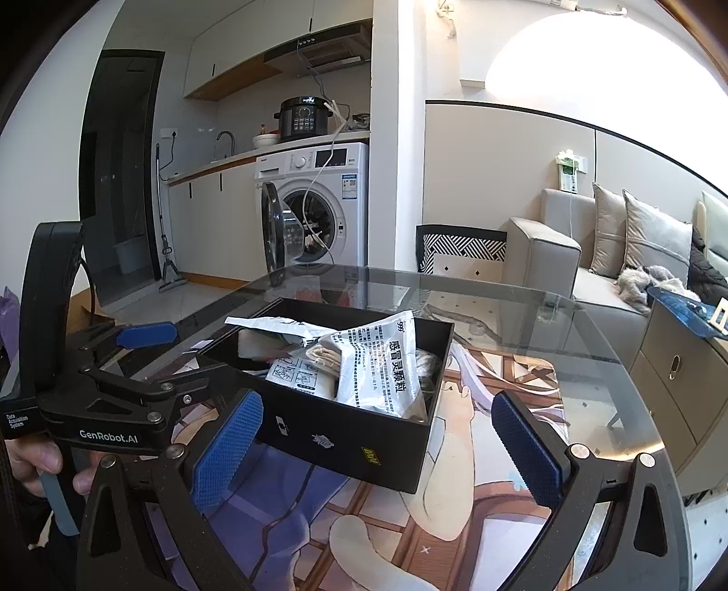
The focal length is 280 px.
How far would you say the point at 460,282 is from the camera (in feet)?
1.89

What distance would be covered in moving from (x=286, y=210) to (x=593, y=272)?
142.1 centimetres

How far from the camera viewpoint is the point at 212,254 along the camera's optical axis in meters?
1.69

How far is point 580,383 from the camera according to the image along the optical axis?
0.26 meters

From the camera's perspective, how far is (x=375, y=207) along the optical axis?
1128 mm

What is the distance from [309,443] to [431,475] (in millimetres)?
89

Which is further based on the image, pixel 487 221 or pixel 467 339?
pixel 487 221

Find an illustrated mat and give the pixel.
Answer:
[477,453]

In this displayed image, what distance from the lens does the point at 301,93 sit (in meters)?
1.47

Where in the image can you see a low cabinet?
(677, 367)

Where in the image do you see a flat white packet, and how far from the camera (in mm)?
[295,374], 189 mm

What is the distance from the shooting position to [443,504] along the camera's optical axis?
14.9 cm

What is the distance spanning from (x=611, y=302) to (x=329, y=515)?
1051 mm

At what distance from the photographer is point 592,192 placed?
1115 mm

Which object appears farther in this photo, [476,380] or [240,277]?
[240,277]

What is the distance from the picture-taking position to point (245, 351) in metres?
0.20

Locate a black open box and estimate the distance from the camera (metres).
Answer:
(345, 448), 0.159 metres

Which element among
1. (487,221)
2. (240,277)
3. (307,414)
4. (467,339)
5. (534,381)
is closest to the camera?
(307,414)

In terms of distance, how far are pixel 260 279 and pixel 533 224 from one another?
116.2 cm

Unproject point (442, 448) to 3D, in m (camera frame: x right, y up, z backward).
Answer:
(0.050, -0.104, -0.195)

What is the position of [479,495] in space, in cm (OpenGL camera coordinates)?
(7.0, -12.4, -15.2)
